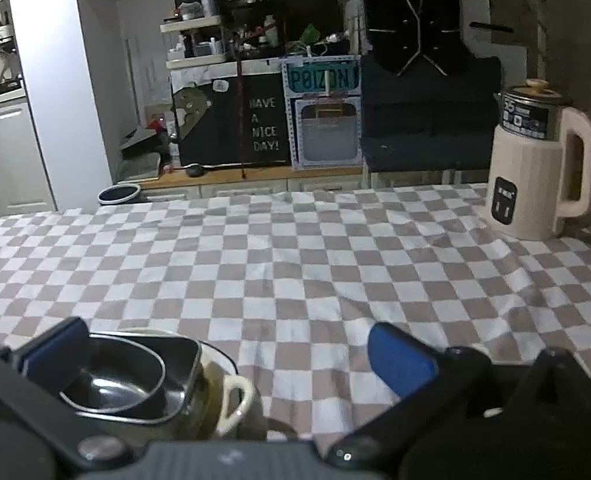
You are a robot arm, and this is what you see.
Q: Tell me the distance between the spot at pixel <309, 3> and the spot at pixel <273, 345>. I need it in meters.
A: Around 2.28 m, point to point.
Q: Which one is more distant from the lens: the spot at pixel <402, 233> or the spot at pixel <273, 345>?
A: I'd go with the spot at pixel <402, 233>.
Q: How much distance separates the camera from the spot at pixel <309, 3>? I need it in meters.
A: That's 2.22 m.
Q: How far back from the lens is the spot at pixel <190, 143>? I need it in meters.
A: The spot at pixel <190, 143> sits about 2.34 m away.
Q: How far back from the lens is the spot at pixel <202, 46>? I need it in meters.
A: Maybe 2.12 m.
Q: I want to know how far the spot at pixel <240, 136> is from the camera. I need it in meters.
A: The depth is 2.31 m.
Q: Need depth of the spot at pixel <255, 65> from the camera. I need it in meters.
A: Estimated at 2.11 m.
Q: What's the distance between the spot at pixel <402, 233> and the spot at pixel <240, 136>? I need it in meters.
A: Close to 1.79 m.
